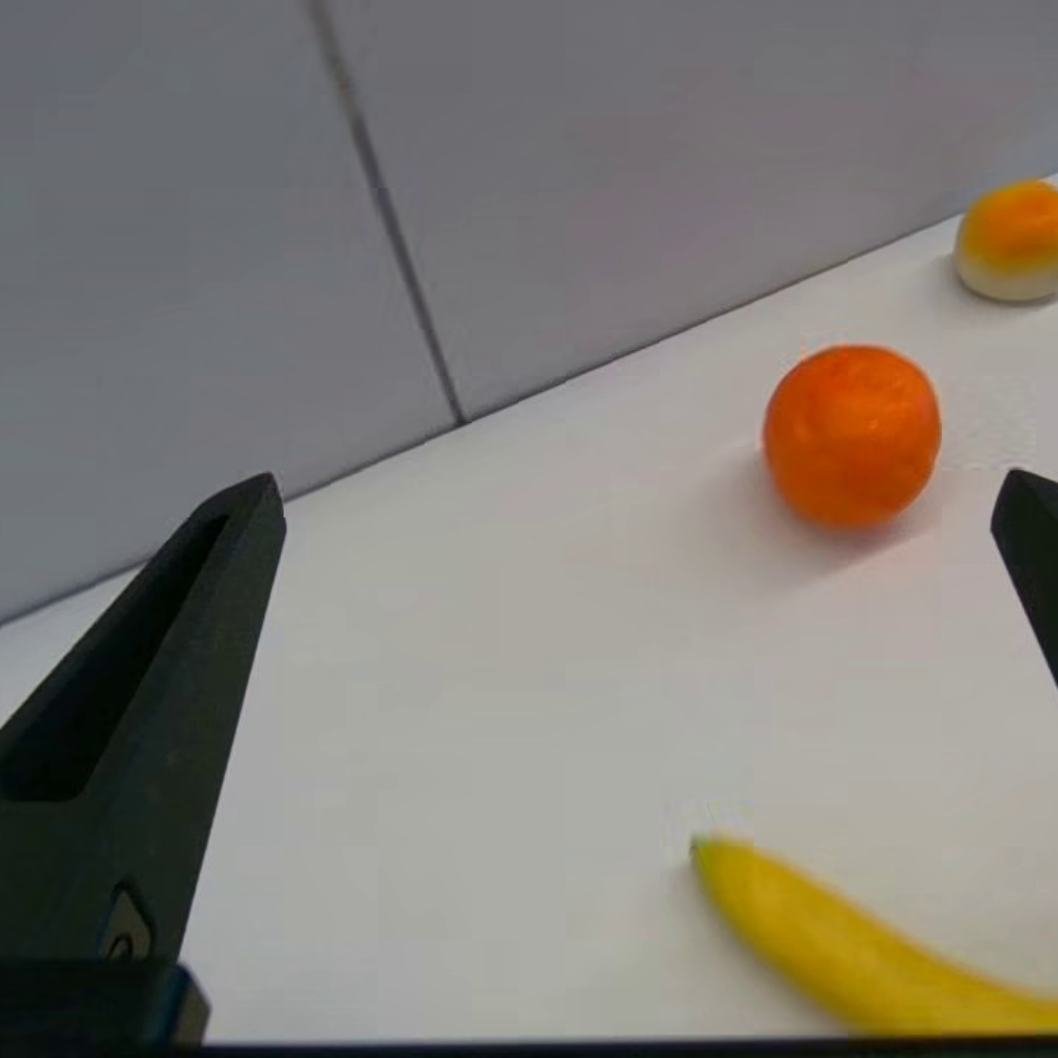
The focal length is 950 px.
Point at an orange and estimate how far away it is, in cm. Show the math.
Pixel: (850, 428)
Edges: (852, 346), (852, 526)
Apparent span = 526 - 346 = 180 px
Actual span: about 7.7 cm
Depth = focal length * actual span / apparent span = 950 * 7.7 / 180 = 40.6 cm
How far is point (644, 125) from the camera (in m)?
0.407
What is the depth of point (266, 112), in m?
0.335
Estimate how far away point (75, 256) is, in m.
0.344
